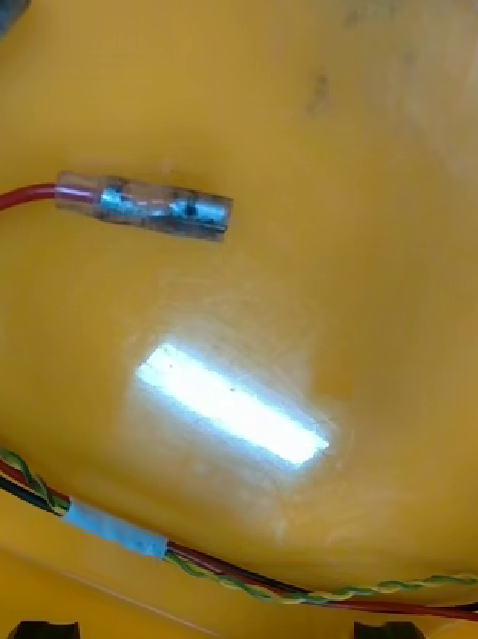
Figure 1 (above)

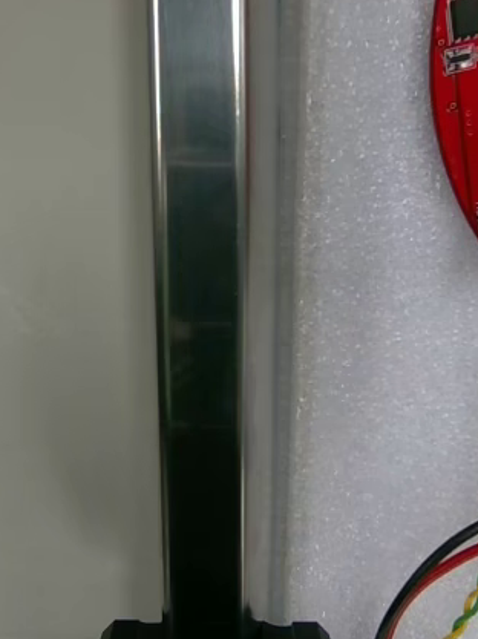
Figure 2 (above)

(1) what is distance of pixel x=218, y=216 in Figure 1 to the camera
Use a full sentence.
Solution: The estimated depth of pixel x=218, y=216 in Figure 1 from the camera is 75mm.
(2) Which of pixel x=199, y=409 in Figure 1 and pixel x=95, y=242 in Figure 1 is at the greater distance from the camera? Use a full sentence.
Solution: Of pixel x=199, y=409 in Figure 1 and pixel x=95, y=242 in Figure 1, the more remote from the camera is pixel x=199, y=409 in Figure 1.
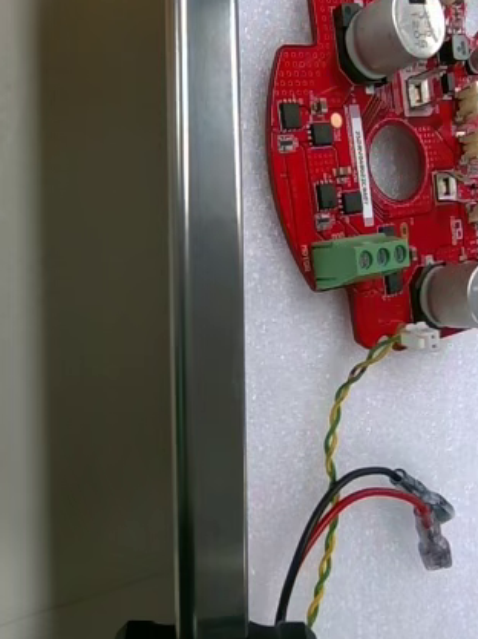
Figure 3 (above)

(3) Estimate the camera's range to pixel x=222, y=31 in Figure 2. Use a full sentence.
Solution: Seen from the camera, pixel x=222, y=31 in Figure 2 lies at a depth of 72mm.
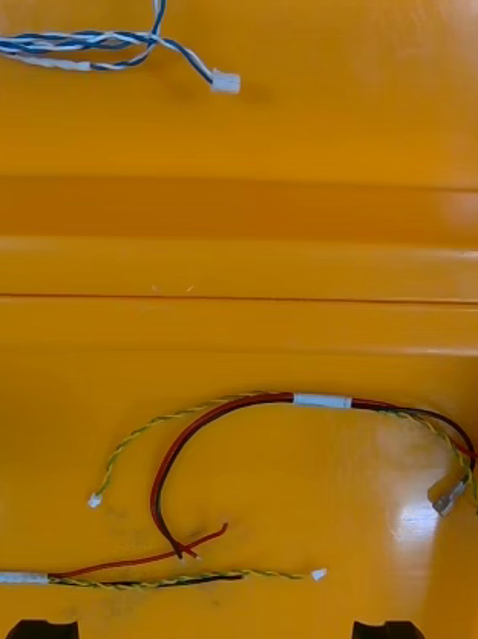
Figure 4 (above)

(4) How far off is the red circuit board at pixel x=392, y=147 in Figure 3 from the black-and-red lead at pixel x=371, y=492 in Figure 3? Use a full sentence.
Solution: The vector from the black-and-red lead at pixel x=371, y=492 in Figure 3 to the red circuit board at pixel x=392, y=147 in Figure 3 has a length of 101mm.
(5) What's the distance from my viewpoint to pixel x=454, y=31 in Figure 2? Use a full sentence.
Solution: In camera coordinates, pixel x=454, y=31 in Figure 2 has a depth of 93mm.
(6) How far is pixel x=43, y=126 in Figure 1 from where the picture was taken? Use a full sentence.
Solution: Seen from the camera, pixel x=43, y=126 in Figure 1 lies at a depth of 74mm.
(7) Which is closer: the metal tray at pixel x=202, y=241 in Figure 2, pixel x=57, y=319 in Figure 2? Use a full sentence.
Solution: Of the metal tray at pixel x=202, y=241 in Figure 2 and pixel x=57, y=319 in Figure 2, the lower depth value goes to the metal tray at pixel x=202, y=241 in Figure 2.
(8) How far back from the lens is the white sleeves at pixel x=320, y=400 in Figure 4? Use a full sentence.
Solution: In camera coordinates, the white sleeves at pixel x=320, y=400 in Figure 4 has a depth of 236mm.
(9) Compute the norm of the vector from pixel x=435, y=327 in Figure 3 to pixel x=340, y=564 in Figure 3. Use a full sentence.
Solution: As the crow flies, pixel x=435, y=327 in Figure 3 to pixel x=340, y=564 in Figure 3 is 77mm.
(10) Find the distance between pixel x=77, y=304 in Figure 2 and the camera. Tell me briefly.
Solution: Pixel x=77, y=304 in Figure 2 lies at roughly 107mm from the camera.
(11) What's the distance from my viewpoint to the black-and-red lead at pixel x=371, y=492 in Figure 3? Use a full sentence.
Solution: The estimated depth of the black-and-red lead at pixel x=371, y=492 in Figure 3 from the camera is 182mm.
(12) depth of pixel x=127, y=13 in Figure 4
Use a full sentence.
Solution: Looking through the camera, pixel x=127, y=13 in Figure 4 is about 186mm away.
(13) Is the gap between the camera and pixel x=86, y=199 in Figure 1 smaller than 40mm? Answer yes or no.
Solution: no
